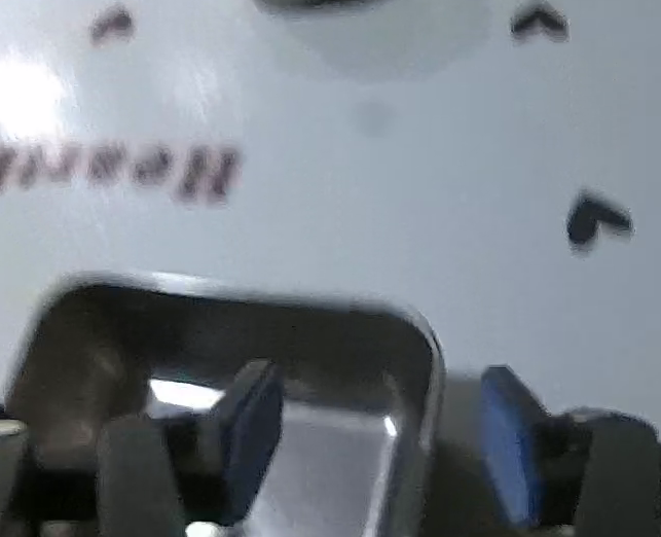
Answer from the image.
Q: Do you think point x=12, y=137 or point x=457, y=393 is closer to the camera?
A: point x=457, y=393
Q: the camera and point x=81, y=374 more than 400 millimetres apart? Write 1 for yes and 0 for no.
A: 0
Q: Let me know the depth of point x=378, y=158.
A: 303 millimetres
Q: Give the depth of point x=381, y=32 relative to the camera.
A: 344 millimetres
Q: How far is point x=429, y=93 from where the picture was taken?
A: 316 millimetres
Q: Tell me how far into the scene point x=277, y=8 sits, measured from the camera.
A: 370 millimetres
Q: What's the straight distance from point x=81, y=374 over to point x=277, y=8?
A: 230 millimetres
